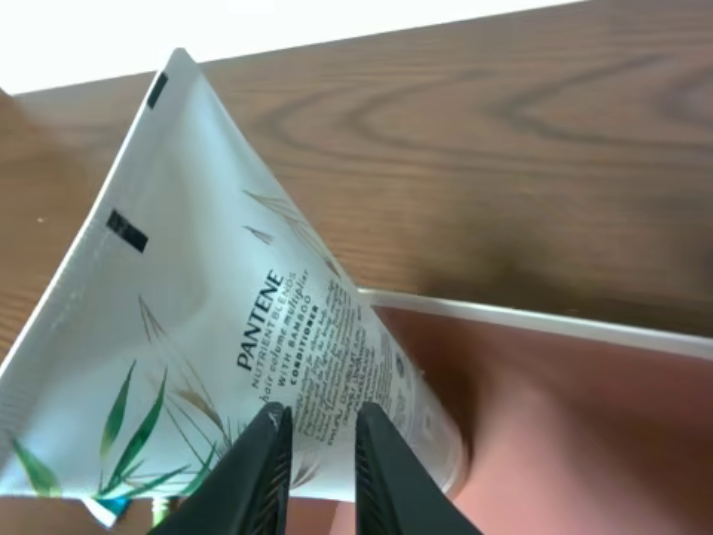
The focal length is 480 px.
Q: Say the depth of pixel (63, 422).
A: 0.06 metres
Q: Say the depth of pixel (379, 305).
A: 0.19 metres
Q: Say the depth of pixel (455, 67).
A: 0.37 metres
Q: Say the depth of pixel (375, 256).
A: 0.31 metres
